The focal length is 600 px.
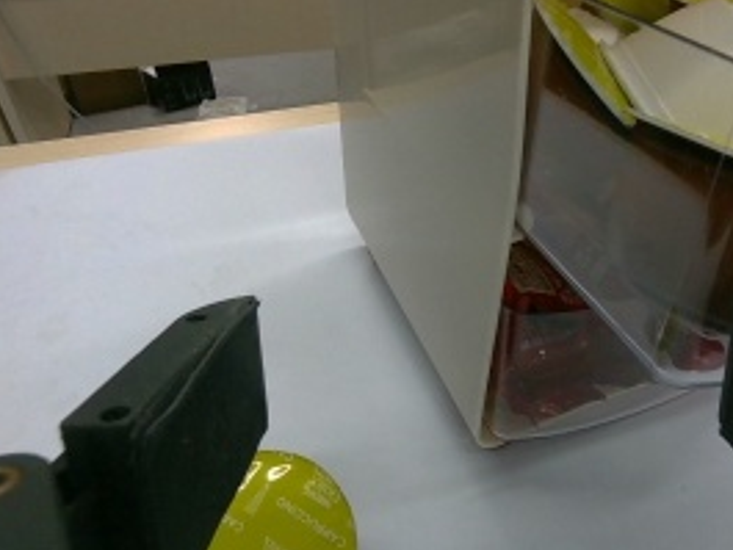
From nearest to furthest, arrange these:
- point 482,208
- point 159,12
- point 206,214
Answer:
point 482,208 < point 206,214 < point 159,12

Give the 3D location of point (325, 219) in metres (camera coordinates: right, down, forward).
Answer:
(-0.022, -0.032, 0.350)

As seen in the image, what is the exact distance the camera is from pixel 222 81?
2.278 metres

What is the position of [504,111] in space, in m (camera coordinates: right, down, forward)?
(0.031, -0.036, 0.131)

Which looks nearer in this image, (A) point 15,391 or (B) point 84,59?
(A) point 15,391

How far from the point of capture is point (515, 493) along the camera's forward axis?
0.204 metres

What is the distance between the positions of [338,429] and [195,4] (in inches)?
60.19

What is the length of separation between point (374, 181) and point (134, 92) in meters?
2.148

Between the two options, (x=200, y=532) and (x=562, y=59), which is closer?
(x=200, y=532)

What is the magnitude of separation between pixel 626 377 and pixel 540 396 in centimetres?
3.3

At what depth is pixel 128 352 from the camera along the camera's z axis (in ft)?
0.892

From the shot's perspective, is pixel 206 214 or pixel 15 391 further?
pixel 206 214

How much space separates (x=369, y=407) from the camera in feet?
0.784

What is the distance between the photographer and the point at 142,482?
6.8 cm

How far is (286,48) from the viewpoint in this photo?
1622 mm

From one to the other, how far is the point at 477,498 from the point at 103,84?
7.257ft

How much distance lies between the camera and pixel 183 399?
0.249ft

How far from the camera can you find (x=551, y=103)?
12.8 centimetres

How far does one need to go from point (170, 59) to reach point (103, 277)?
1.436 m

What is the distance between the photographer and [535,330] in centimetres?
16.8

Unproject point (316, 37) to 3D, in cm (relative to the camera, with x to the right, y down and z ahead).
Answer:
(-12.5, -62.5, 161.6)

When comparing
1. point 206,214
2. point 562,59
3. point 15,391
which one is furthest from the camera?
point 206,214

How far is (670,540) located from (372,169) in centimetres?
17.5
